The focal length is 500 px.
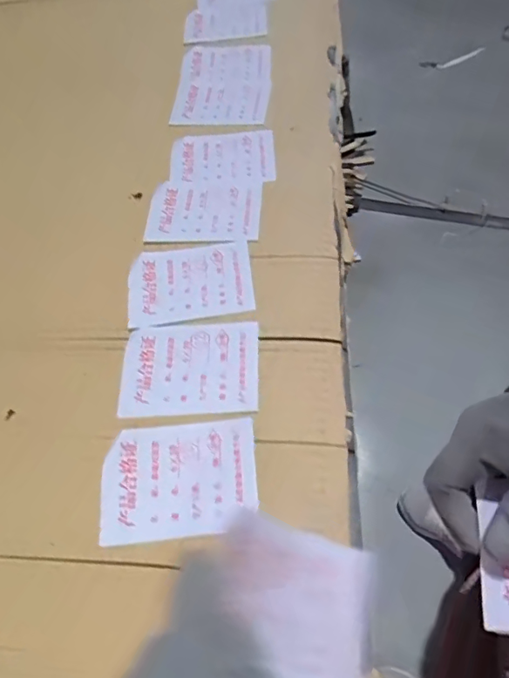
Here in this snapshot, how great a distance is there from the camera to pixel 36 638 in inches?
11.78

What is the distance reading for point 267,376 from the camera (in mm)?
370

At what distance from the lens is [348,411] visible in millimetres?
360

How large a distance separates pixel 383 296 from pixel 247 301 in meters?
1.263

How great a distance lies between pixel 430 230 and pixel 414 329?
31.7 cm

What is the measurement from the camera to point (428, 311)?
1.594 m

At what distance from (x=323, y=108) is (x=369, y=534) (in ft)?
2.994

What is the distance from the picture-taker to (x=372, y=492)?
115.7 cm

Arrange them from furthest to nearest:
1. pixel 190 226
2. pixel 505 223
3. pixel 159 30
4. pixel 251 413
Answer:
pixel 505 223, pixel 159 30, pixel 190 226, pixel 251 413

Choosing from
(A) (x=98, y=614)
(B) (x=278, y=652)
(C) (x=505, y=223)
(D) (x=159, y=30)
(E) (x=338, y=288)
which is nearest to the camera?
(B) (x=278, y=652)

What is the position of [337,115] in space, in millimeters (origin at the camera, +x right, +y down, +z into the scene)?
(88, -236, 526)

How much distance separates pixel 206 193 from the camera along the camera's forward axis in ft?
1.563

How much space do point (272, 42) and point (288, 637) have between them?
0.598 metres

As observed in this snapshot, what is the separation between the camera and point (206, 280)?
421 millimetres

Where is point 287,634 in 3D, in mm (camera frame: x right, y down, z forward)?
(17, 150, 253)

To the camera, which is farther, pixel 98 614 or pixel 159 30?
pixel 159 30

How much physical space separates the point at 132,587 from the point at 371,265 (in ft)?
4.534

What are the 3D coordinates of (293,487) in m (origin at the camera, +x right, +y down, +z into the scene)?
(0.025, 0.097, 0.327)

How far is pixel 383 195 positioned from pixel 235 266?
1.303 meters

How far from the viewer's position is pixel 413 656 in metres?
1.023

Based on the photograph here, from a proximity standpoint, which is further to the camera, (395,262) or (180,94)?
(395,262)

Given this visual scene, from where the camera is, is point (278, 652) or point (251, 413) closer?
point (278, 652)

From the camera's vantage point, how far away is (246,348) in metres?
0.384
